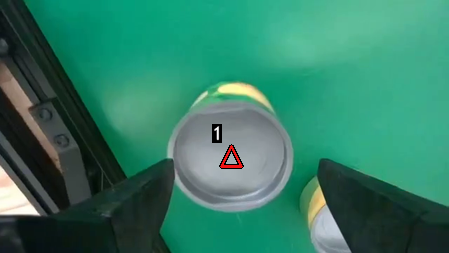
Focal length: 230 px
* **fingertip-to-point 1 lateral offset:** 0.7 cm to the left
